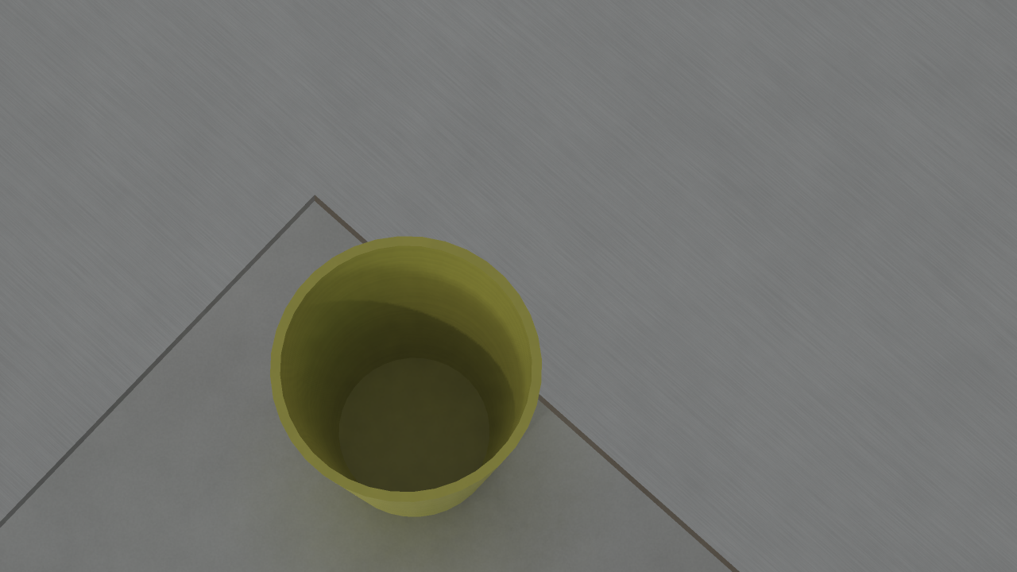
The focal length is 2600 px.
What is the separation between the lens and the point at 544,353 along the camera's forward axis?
1.772 meters

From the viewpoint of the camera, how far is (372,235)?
179.1 cm

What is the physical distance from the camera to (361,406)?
0.877 meters

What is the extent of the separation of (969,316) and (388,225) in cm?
40.4

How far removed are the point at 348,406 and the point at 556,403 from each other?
2.925ft

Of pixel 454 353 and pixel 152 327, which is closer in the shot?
pixel 454 353

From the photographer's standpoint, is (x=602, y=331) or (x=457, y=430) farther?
(x=602, y=331)

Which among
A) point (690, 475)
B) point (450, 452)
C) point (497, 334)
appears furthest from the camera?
point (690, 475)

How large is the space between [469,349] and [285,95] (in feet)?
3.227

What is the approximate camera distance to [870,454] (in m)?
1.758

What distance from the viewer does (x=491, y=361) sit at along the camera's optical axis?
33.08 inches

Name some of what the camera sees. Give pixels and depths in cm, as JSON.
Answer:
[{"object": "cup", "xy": [406, 372], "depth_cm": 88.0}]

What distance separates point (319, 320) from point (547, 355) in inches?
38.23

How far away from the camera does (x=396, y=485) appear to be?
0.871 metres

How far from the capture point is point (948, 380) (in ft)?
5.810

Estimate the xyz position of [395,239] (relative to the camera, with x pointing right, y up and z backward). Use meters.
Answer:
(-0.034, 0.014, -0.785)

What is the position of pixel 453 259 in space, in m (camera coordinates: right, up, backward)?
(-0.017, 0.008, -0.787)

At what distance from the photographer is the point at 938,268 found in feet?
5.872
